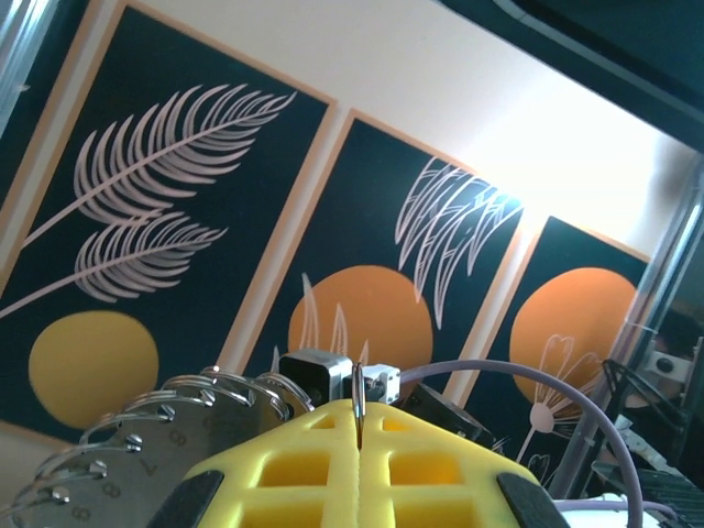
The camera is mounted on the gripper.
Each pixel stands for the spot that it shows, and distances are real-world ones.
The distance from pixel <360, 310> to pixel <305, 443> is 602 millimetres.
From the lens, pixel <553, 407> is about 731 millimetres away.
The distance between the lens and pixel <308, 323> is 664 millimetres.
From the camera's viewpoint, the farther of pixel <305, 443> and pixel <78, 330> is pixel <78, 330>.
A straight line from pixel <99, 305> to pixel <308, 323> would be 302 millimetres long.
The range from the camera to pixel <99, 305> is 621 millimetres.
